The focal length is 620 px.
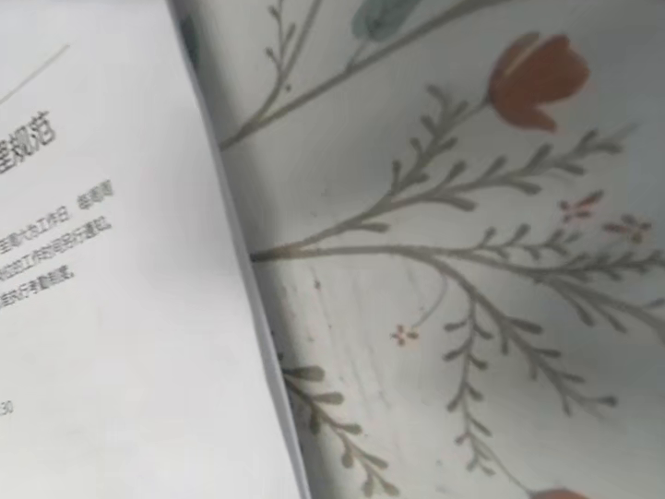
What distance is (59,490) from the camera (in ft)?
0.530

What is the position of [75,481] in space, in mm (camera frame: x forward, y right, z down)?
(160, -72, 62)

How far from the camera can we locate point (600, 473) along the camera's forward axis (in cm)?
12.7

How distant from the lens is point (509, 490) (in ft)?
0.430

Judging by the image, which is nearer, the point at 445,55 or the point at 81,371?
the point at 445,55

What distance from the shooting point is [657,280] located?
12.5 cm

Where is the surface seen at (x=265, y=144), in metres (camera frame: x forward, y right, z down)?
(0.144, -0.017, -0.022)

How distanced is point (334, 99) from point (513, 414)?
0.226ft

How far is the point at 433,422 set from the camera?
0.135 meters

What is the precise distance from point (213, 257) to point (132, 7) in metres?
0.062

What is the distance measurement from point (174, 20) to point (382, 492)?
11.2 cm

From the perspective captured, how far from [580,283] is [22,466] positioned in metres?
0.148

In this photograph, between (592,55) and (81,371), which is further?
(81,371)

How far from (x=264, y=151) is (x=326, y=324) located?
0.128ft

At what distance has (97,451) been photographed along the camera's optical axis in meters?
0.158

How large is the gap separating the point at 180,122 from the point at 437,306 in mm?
71

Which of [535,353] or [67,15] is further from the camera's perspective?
[67,15]

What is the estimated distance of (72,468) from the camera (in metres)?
0.160

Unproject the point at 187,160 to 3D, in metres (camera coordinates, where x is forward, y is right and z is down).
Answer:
(0.150, -0.036, -0.020)

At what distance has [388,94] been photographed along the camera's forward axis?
137 mm

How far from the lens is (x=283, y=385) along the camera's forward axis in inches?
5.63
